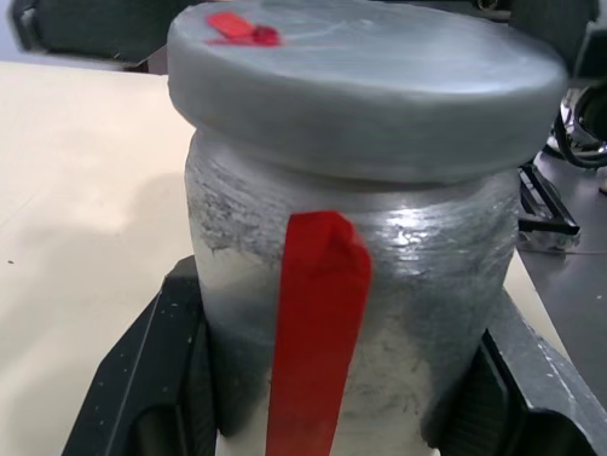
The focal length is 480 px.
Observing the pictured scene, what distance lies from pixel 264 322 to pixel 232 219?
0.045 ft

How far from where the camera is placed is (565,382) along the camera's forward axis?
6.1 cm

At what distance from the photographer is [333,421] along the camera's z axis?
6.4 centimetres

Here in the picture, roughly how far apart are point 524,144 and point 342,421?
4.2 cm

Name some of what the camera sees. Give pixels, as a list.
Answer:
- small clear jar (347, 339)

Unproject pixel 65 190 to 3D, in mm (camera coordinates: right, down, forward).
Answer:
(-189, -30, 371)

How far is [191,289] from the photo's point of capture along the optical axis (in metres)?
0.072

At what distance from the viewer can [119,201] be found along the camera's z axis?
1.193 ft

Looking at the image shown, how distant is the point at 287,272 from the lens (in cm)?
5.6

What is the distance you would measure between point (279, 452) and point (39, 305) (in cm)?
25.0

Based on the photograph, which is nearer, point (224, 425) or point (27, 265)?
point (224, 425)

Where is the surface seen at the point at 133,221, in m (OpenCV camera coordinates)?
(-0.123, -0.004, 0.342)

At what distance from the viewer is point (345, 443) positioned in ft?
0.219

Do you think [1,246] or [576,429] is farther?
[1,246]

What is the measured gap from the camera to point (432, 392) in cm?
6.5

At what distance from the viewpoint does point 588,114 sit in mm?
286
